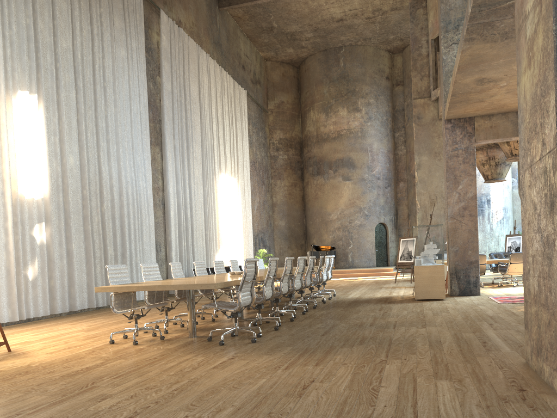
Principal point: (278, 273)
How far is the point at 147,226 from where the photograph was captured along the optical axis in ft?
43.5

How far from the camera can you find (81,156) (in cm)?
1070

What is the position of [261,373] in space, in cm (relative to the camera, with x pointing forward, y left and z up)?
(420, 15, -88)

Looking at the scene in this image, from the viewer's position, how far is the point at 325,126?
2468 cm

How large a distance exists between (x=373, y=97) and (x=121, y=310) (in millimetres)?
21582

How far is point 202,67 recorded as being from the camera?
56.0 feet

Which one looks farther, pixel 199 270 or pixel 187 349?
pixel 199 270

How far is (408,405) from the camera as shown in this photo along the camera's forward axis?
124 inches

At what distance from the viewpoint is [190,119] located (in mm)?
16111

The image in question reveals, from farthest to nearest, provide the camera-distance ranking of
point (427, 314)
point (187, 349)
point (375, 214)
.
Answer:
1. point (375, 214)
2. point (427, 314)
3. point (187, 349)

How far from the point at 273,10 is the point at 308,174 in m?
8.25

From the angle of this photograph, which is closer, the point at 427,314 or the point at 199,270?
the point at 427,314

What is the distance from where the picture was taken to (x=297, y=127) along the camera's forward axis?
86.8 ft

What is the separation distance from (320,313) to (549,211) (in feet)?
17.7

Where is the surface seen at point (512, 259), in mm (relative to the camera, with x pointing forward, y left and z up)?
(12042, -5899, 347)

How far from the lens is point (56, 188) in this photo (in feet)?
32.5

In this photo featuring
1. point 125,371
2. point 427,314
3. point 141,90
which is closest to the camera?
point 125,371

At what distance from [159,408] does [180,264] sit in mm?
5059

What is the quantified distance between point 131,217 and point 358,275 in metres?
12.1

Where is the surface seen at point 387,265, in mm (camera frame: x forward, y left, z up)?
(25071, -5720, 438)

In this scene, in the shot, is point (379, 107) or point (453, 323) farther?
point (379, 107)

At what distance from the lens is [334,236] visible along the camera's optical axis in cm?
2471

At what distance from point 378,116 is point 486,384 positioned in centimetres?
2301
